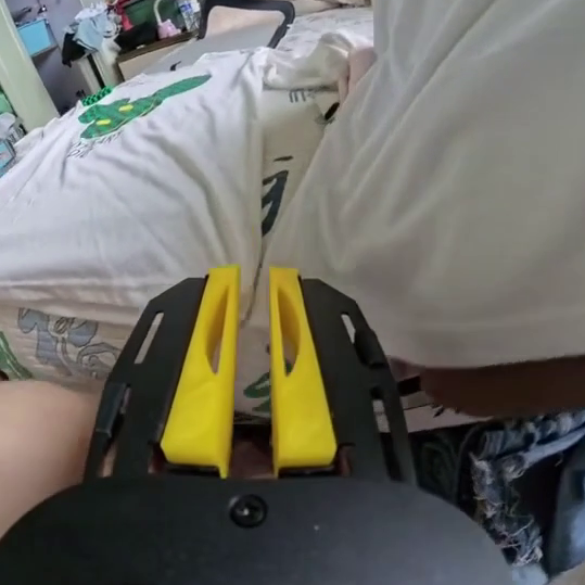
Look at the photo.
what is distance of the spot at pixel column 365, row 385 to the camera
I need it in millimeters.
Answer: approximately 76 mm
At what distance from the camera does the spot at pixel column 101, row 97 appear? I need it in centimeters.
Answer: approximately 57.9 cm
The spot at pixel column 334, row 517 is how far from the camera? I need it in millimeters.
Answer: approximately 46 mm
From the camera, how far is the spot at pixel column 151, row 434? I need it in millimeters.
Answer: approximately 59 mm
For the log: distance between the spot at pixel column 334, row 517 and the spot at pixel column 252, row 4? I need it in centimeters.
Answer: approximately 196.9 cm
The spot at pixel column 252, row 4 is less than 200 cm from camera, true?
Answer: yes
